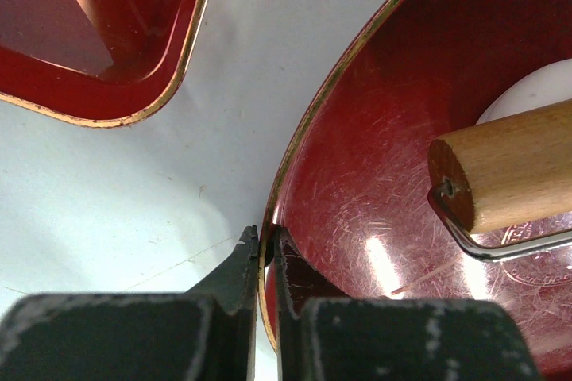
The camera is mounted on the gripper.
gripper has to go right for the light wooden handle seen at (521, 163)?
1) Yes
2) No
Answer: 1
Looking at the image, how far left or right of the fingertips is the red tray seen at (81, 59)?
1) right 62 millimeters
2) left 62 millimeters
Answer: 2
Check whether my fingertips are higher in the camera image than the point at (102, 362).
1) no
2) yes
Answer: 2
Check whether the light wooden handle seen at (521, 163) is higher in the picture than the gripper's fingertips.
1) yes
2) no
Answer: 1
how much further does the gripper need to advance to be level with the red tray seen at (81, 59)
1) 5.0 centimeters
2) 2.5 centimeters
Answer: 2
